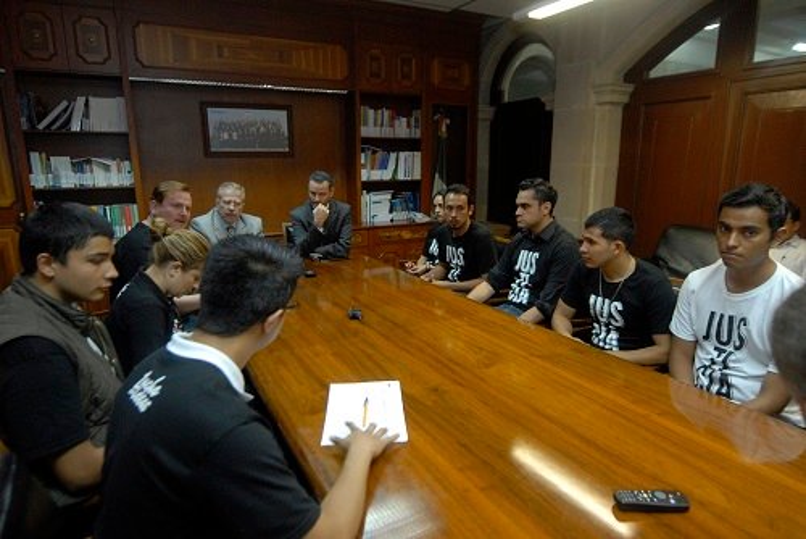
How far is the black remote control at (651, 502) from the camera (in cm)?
88.4
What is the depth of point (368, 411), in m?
1.272
